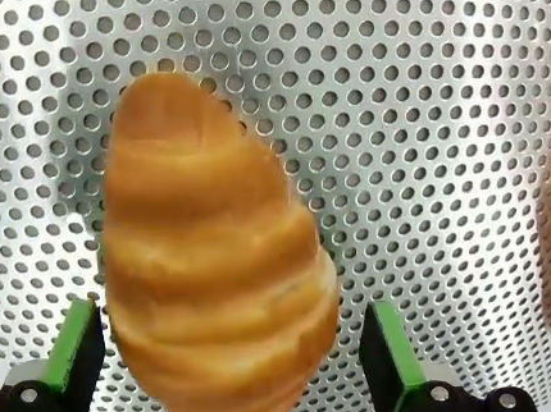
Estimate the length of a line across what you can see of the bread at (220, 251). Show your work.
Actual size ≈ 6.1 cm
Edges: (110, 318), (300, 204)
Size in the image = √((300 − 110)² + (318 − 204)²) = 222 px
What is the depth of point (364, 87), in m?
0.138
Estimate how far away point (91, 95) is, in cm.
13.2
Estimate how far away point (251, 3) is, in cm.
12.6
